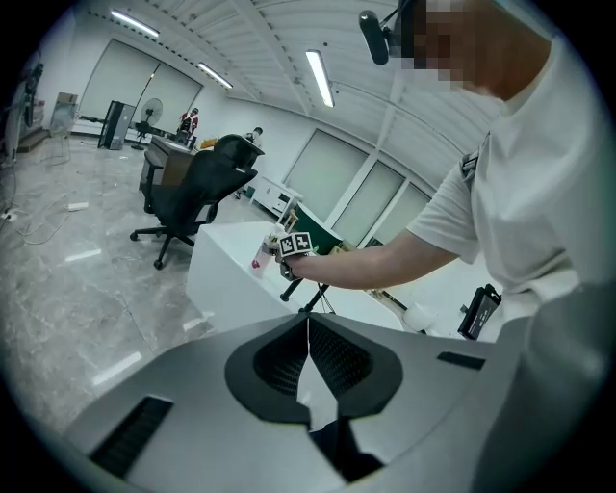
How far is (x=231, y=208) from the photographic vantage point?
99.79 inches

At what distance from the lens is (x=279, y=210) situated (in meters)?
3.255

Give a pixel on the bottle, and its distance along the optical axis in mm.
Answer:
[262,253], 575 mm

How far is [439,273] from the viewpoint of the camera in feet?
9.135

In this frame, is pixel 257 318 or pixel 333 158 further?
pixel 333 158

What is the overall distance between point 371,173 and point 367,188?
1.187 ft

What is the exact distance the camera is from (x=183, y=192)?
0.668 m

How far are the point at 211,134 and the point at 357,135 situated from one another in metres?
4.900

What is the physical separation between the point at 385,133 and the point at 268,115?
3.388 meters

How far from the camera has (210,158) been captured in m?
0.588

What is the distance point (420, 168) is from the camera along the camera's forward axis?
2.543 meters

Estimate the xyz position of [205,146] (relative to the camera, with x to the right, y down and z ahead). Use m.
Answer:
(-3.305, -3.192, 3.611)

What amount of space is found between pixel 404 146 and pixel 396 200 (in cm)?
118.4

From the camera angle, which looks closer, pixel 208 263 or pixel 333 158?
pixel 208 263

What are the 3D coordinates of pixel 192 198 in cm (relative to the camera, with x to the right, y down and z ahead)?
(-70.5, -28.3, 73.1)

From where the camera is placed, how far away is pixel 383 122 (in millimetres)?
1826

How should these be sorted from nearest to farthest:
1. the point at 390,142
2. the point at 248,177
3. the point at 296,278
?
the point at 296,278 → the point at 248,177 → the point at 390,142

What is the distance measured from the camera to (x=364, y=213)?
10.819ft
